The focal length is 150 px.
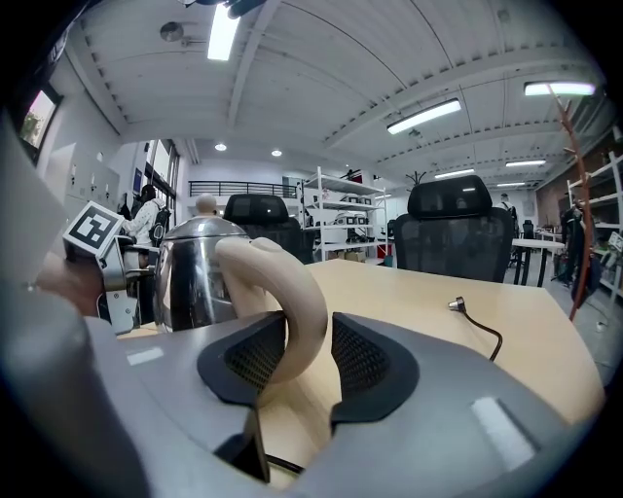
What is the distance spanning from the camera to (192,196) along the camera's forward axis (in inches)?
162.47

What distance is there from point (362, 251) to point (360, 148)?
65.80 inches

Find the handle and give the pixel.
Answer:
(287, 291)

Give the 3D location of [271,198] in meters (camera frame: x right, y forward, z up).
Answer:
(-0.160, 0.537, 0.183)

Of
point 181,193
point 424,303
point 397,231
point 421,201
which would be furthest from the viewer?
point 181,193

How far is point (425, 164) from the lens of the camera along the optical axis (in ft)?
7.779

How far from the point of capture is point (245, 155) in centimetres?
441.1

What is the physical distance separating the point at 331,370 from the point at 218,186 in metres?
6.040

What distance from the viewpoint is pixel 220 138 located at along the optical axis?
1.346 meters

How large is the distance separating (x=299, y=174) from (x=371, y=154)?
4645 mm

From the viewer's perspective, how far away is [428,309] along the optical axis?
0.618 ft

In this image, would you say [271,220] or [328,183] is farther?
[328,183]

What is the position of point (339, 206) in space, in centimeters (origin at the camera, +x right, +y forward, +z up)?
(34.9, 191.2, 53.4)

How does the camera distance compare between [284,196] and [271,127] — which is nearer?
[271,127]

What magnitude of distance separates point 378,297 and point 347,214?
5.719 feet

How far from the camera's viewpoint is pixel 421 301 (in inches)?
8.68

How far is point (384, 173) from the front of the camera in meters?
2.715

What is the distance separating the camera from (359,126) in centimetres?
139.2
